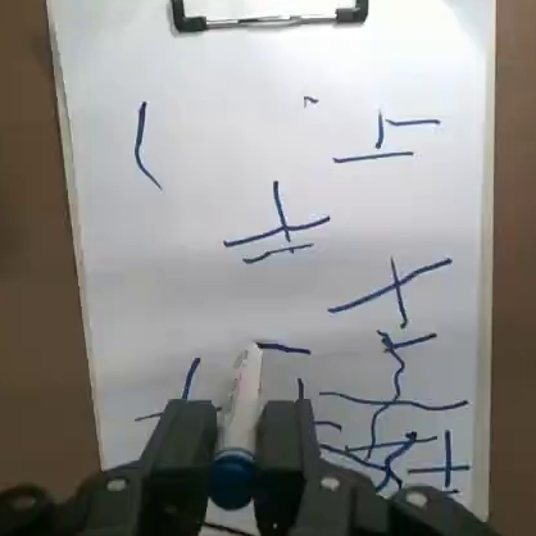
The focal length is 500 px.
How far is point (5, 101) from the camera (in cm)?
25.6
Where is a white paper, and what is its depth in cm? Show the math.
Pixel: (251, 110)
Edge pixels: (74, 235), (488, 238)
Size in pixels = sqrt((488 - 74)^2 + (238 - 235)^2) = 414 px
True size ≈ 22.0 cm
Distance from the camera = focal length * true size / size in pixels = 500 * 22.0 / 414 = 26.6 cm
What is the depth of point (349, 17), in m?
0.242
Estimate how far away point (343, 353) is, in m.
0.272
